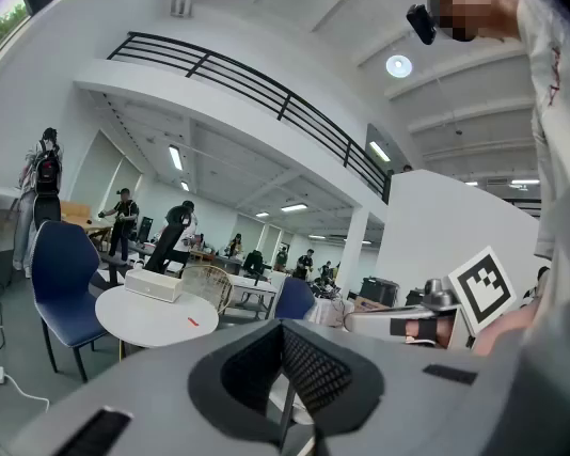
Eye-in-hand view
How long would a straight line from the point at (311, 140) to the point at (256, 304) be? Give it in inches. 113.6 in
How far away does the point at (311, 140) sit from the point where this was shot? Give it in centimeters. 266.5 cm
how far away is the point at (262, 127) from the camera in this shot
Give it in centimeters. 203.7 cm
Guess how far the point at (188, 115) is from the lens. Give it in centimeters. 171.3 cm
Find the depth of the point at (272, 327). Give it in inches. 3.6 in
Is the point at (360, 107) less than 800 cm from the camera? Yes
